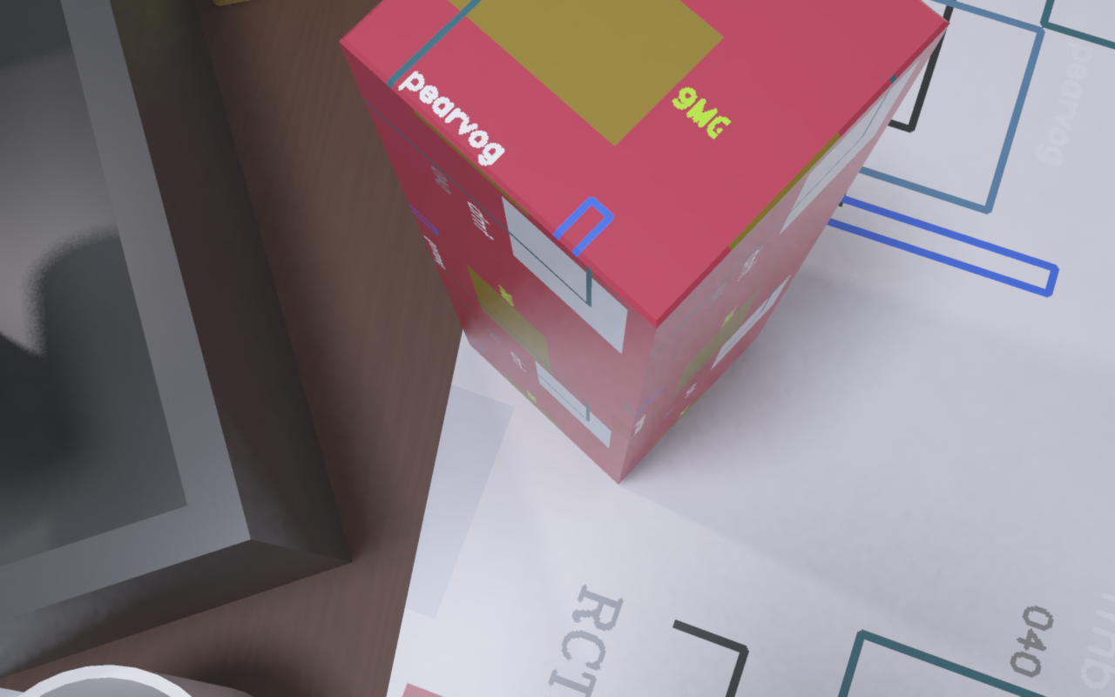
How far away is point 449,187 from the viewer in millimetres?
213

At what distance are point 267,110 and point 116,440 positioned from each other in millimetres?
129

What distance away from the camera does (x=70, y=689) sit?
11.65 inches

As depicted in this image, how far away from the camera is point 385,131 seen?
0.218 metres

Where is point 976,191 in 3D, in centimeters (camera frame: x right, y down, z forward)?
(14.8, -5.5, 40.8)

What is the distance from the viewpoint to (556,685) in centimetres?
37.4

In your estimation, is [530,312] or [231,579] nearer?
[530,312]

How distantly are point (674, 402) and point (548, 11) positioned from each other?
149 mm

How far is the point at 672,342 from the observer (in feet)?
0.681

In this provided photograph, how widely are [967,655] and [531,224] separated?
0.855 feet

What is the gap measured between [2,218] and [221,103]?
8.7 cm

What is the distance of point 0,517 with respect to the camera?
0.388 metres

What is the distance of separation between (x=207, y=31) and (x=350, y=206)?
0.088 metres

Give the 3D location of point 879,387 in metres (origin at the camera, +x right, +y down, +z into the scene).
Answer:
(0.109, 0.013, 0.394)

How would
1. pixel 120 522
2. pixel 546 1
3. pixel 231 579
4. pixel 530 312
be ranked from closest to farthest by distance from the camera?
pixel 546 1 < pixel 530 312 < pixel 231 579 < pixel 120 522

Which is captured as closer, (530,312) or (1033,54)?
(530,312)

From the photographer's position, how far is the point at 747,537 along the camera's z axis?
38.3 cm

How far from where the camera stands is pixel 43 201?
0.413 m

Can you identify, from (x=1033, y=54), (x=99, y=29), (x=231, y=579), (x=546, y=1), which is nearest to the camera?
(x=546, y=1)

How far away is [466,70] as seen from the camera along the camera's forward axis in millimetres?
186

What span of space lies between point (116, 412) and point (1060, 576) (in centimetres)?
31.9

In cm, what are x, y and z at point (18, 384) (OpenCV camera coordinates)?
(-18.5, 1.2, 39.8)

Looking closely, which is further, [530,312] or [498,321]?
[498,321]
